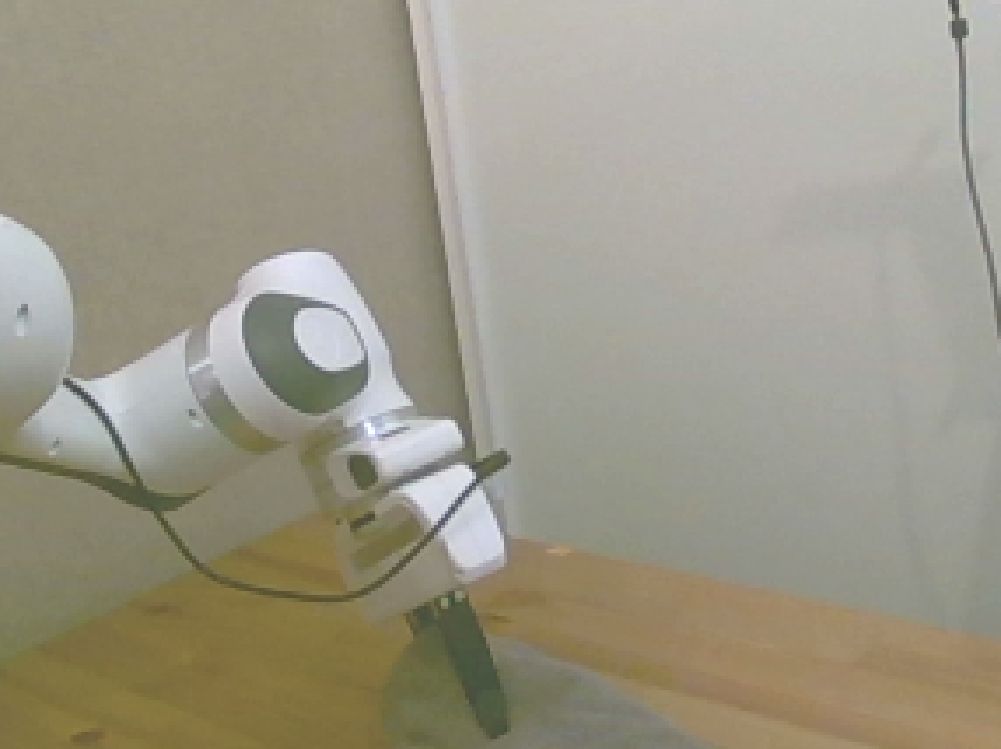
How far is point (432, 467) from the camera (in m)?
0.88
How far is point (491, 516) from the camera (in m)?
0.87
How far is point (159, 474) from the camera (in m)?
0.86
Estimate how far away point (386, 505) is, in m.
0.89
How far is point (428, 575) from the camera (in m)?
0.89
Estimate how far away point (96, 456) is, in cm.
83.5
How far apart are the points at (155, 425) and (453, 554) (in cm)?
20.0
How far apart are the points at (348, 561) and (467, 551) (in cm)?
17.9
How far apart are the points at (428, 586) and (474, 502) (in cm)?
7.3
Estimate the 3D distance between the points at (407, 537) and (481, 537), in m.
0.07
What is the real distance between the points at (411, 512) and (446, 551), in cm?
4.9
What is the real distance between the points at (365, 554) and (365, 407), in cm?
12.3
